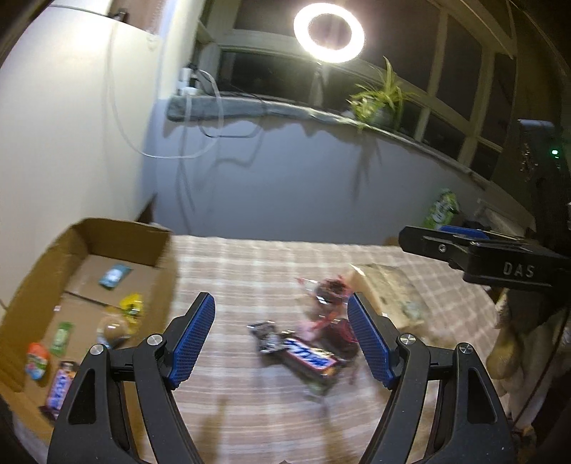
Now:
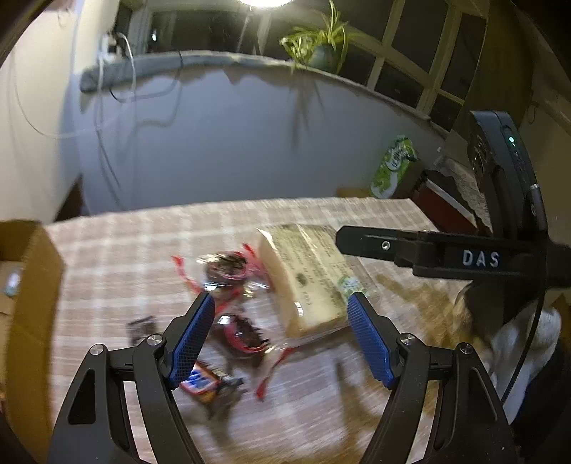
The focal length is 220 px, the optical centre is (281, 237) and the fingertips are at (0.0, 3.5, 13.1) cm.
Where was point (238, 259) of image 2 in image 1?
[340, 284]
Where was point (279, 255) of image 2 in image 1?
[369, 283]
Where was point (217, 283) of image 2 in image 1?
[326, 299]
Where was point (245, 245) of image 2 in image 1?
[339, 276]
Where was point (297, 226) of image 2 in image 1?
[377, 265]
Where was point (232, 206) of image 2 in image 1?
[322, 246]
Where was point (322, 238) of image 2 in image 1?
[394, 274]
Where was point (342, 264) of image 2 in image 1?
[408, 293]
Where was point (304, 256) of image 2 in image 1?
[384, 285]
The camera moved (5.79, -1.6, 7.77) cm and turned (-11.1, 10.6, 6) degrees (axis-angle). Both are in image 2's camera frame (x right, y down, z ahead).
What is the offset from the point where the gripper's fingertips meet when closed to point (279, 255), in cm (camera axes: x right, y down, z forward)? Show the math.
Match in image 1: (369, 283)
Lens distortion: too large to triangulate
Depth by eye ≈ 16.5 cm
Right of the camera = (x - centre x) * depth / focal length = (279 - 281) * 16.5 / 220 = -0.1 cm
Down from the camera = (y - centre y) * depth / focal length = (255 - 237) * 16.5 / 220 = 1.4 cm
Offset = (right, down, depth) - fingertips = (-0.1, 1.4, 16.5) - (0.0, 3.5, 13.1) = (-0.1, -2.1, 3.4) cm
If I closed now, would that point be between the fingertips? no
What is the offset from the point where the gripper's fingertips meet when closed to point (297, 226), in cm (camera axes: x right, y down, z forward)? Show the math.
Match in image 1: (377, 265)
Lens distortion: too large to triangulate
Depth by eye ≈ 19.2 cm
Right of the camera = (x - centre x) * depth / focal length = (297 - 281) * 19.2 / 220 = 1.4 cm
Down from the camera = (y - centre y) * depth / focal length = (226 - 237) * 19.2 / 220 = -1.0 cm
Offset = (right, down, depth) - fingertips = (1.4, -1.0, 19.2) - (0.0, 3.5, 13.1) = (1.4, -4.5, 6.1) cm
If I closed now, would that point be between the fingertips? no
